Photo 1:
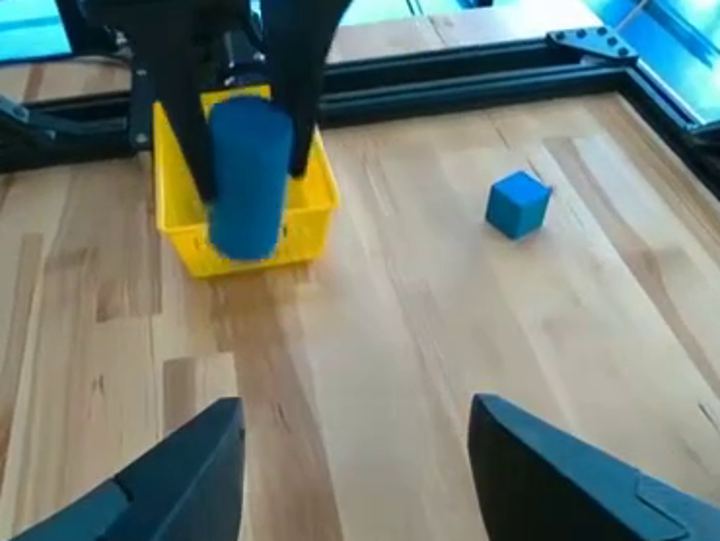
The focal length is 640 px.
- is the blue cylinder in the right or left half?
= left
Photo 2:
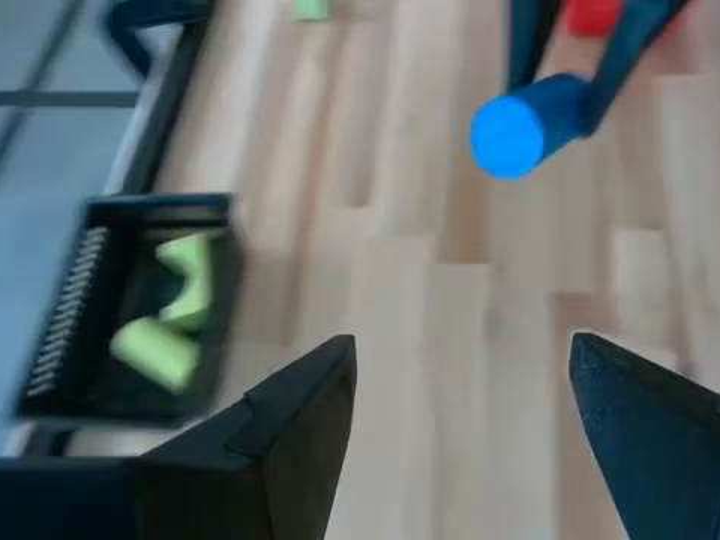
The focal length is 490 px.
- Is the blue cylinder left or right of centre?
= right
